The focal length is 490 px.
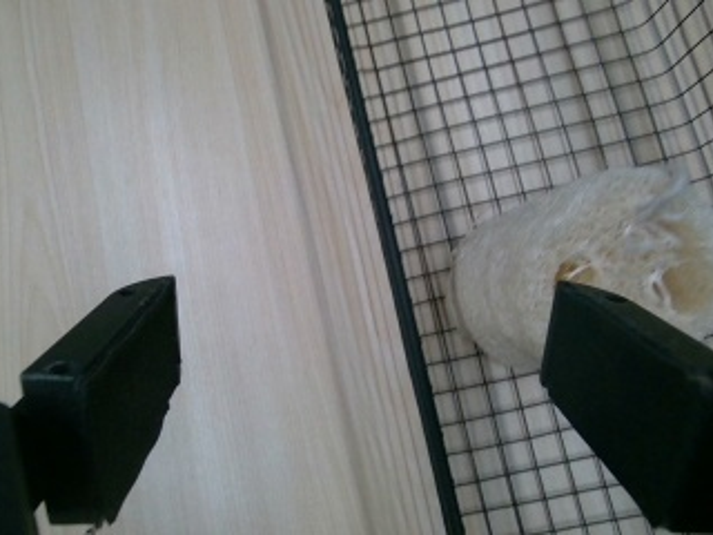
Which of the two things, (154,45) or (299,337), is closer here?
(299,337)

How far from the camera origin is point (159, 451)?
21.8 cm

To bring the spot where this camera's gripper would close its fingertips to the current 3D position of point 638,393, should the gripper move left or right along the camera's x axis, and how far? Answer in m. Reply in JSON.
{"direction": "right", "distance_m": 0.043}

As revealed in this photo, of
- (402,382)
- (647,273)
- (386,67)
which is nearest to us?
(647,273)

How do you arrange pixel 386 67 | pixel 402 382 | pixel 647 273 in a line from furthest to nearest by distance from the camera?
pixel 386 67 > pixel 402 382 > pixel 647 273

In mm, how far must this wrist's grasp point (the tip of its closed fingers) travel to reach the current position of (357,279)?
114

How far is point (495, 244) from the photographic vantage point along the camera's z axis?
0.170 metres

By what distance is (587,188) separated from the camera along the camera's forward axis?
0.140 m

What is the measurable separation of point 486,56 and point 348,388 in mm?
172

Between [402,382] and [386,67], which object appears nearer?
[402,382]

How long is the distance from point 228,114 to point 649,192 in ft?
0.607

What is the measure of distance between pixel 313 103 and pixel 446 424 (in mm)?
164

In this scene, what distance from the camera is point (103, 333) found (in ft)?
0.228

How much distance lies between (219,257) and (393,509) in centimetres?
13.9

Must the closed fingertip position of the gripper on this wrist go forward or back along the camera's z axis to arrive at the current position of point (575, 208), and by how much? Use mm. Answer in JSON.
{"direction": "forward", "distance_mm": 26}

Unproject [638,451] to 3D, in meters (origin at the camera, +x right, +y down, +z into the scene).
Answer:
(0.041, 0.027, 0.075)

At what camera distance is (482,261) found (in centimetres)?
17.7

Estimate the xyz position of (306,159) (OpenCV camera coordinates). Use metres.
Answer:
(-0.025, -0.053, 0.236)

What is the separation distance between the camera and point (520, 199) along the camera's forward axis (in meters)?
0.230

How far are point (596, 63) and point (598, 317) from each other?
199mm

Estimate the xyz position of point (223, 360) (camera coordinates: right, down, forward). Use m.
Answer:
(-0.063, 0.043, 0.223)

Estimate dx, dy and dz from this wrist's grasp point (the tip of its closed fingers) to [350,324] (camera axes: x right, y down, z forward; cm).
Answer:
(-0.2, 2.0, 11.2)

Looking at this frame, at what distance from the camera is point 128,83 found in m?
0.243

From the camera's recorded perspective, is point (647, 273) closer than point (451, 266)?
Yes

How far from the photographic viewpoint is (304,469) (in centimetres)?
21.6

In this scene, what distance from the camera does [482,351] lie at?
22.0 centimetres

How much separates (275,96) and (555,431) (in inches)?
7.97
